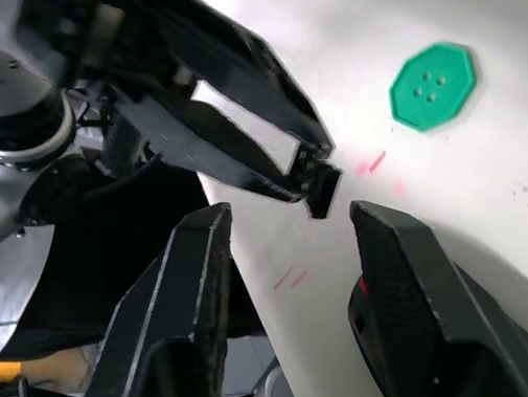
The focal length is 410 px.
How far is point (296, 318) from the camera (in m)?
0.25
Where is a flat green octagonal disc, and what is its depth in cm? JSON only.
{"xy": [432, 87], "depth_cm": 20.6}
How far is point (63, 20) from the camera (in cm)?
11.2
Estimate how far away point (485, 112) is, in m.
0.18
